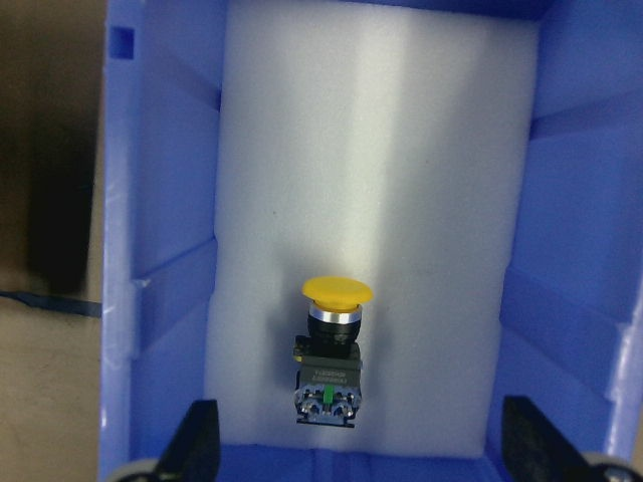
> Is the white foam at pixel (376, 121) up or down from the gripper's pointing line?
up
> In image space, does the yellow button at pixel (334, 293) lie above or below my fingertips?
above
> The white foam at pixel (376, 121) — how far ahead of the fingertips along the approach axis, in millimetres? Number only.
116
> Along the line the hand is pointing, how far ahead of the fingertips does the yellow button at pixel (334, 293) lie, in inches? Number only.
3.7
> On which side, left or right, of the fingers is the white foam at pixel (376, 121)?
right
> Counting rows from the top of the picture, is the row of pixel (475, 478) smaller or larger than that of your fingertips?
larger
